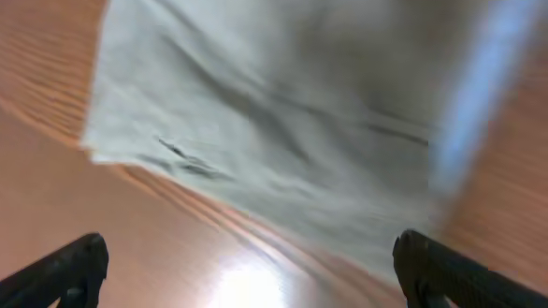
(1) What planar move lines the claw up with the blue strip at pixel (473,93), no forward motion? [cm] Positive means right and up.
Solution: 16.0, 0.7
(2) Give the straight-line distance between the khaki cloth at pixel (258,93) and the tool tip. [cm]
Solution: 16.6
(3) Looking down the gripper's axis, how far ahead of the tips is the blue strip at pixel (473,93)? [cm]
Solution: 13.8
